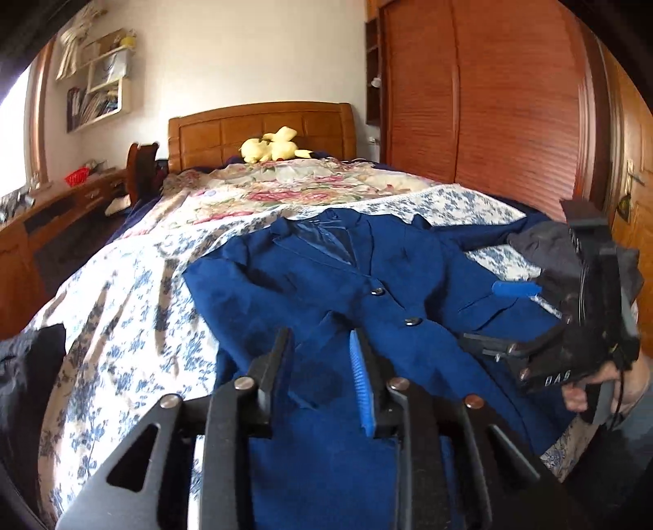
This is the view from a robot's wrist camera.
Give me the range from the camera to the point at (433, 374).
The point at (433, 374) sits about 0.217 m away.

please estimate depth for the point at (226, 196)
Estimated at 1.024 m.

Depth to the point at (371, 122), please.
I'd estimate 1.856 m.

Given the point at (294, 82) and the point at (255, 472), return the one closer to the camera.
The point at (255, 472), I think.

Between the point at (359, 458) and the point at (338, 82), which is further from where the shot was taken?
The point at (338, 82) is more distant.

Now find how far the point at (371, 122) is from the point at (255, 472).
Somewhere around 2.281 m.

